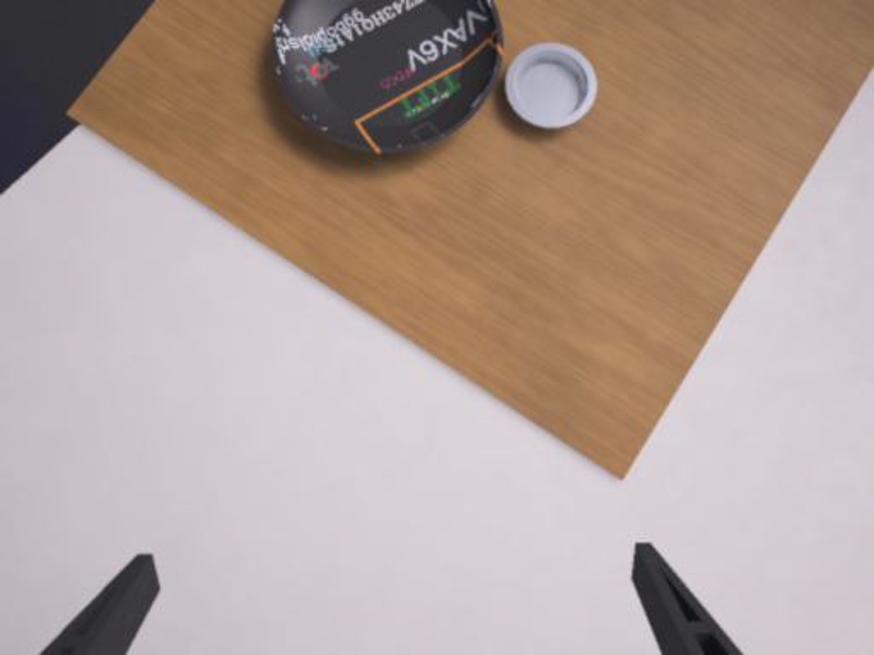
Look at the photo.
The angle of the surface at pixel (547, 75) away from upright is 90 degrees.
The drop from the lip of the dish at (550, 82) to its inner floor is 0.3 inches.
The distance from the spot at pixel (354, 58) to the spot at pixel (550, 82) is 4.7 inches.
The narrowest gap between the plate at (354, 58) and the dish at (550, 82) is 0.3 inches.
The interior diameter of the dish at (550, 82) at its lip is 1.7 inches.
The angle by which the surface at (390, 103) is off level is 0 degrees.
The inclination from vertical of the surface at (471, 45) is 62 degrees.
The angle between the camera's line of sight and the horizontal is 82 degrees.
